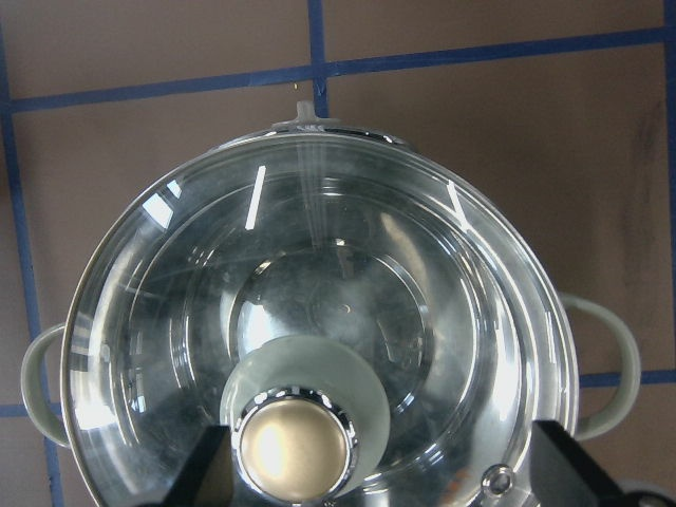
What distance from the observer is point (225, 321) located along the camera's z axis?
0.936 ft

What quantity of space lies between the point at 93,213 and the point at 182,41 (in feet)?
0.475

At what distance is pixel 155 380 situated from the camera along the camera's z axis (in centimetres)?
26.4

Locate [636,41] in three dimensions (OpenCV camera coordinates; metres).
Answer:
(0.198, -0.142, 0.329)

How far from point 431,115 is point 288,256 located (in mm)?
150

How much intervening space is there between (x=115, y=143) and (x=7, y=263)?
0.427 feet

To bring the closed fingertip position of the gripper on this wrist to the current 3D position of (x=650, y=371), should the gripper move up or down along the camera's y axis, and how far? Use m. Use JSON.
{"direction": "down", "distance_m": 0.026}

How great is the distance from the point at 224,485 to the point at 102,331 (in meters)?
0.138

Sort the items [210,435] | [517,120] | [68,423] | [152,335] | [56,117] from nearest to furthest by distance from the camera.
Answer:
[210,435], [68,423], [152,335], [517,120], [56,117]

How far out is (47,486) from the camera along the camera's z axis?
393mm

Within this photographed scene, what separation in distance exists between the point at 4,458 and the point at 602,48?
551mm

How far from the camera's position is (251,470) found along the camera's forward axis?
171 mm

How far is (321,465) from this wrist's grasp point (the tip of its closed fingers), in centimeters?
2.6

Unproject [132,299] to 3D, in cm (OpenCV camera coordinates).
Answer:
(-10.7, 2.5, 24.6)

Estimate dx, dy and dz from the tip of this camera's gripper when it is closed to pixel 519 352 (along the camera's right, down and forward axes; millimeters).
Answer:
(74, -11, 76)

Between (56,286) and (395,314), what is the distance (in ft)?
0.886

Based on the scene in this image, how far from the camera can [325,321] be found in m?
0.292

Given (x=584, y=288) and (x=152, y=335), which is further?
(x=584, y=288)

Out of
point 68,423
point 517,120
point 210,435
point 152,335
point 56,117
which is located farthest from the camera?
point 56,117

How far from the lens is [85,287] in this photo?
229 millimetres

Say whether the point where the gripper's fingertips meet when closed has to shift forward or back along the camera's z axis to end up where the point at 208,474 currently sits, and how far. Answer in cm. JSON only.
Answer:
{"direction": "back", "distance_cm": 4.0}

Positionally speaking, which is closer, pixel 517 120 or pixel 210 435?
pixel 210 435

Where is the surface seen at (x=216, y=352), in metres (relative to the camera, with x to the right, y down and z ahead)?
(-0.075, 0.060, 0.286)

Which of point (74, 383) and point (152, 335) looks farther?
point (152, 335)

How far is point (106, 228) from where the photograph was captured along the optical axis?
1.219 feet

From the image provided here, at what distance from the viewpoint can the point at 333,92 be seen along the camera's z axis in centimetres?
34.9

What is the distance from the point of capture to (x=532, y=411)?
9.07 inches
